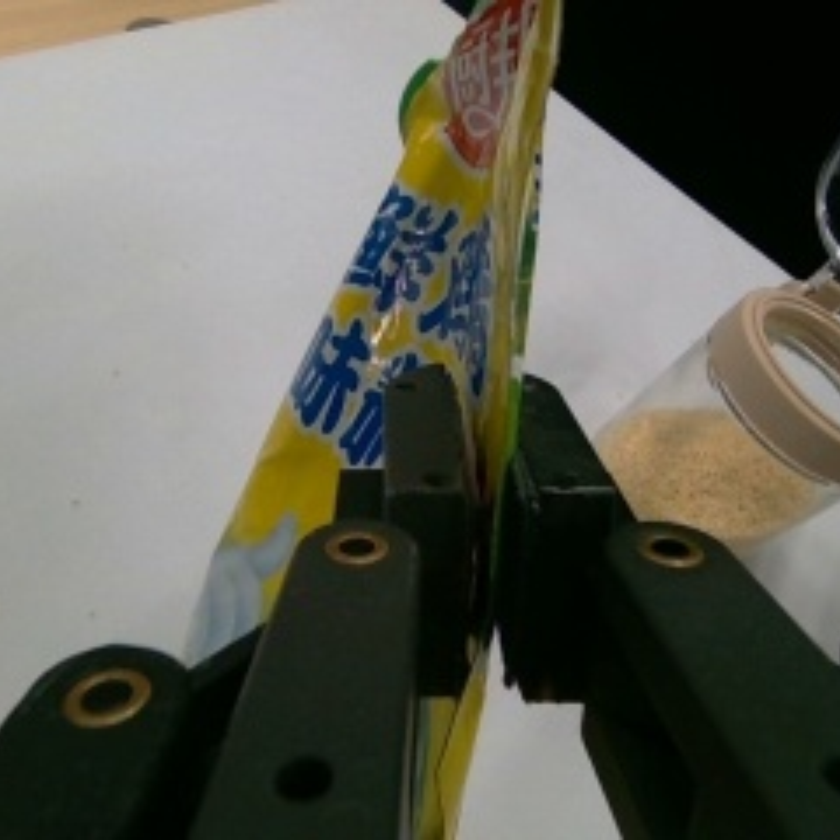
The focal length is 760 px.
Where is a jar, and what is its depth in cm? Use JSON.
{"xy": [771, 425], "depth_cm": 25.3}
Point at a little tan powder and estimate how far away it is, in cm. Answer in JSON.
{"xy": [694, 470], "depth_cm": 28.4}
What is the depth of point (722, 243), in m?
0.510
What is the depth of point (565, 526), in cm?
8.0
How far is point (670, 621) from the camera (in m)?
0.064
